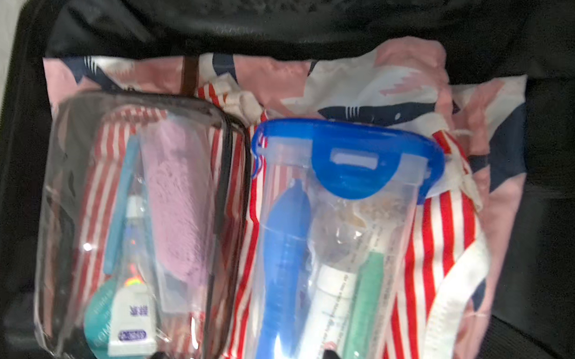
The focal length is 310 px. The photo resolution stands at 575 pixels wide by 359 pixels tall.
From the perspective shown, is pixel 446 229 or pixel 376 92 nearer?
pixel 446 229

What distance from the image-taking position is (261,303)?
0.579 feet

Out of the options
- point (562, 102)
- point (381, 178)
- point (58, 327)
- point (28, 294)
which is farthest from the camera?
point (28, 294)

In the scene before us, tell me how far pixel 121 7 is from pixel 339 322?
27.6 centimetres

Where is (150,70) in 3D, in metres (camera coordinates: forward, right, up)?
(0.252, -0.118, 0.086)

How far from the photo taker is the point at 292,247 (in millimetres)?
168

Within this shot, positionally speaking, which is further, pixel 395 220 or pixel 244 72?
pixel 244 72

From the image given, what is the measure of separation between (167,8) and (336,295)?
24.0 cm

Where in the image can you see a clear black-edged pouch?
(140, 229)

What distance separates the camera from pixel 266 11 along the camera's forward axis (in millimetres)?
238

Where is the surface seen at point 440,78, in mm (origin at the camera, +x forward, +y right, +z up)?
(194, 84, 53)

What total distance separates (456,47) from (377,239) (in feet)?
0.440

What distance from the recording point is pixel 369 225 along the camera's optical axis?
16.3 cm

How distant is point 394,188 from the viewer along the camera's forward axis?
0.161 m

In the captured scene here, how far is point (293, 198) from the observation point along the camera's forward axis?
16.6 cm

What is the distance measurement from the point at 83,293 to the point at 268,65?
212 mm

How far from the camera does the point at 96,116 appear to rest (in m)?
0.209

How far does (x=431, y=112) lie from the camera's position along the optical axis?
18.3cm

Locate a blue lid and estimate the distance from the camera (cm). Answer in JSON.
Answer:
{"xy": [349, 137], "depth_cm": 15.8}
